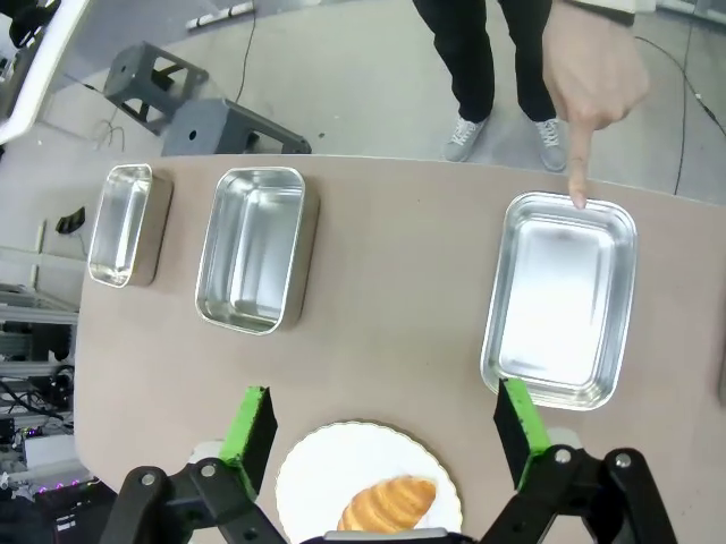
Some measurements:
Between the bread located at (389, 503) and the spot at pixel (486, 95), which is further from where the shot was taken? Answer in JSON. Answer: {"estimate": "spot at pixel (486, 95)"}
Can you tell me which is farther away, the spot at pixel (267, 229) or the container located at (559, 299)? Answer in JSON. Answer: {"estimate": "spot at pixel (267, 229)"}
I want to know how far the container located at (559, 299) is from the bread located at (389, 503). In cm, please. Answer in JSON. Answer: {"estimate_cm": 26.8}
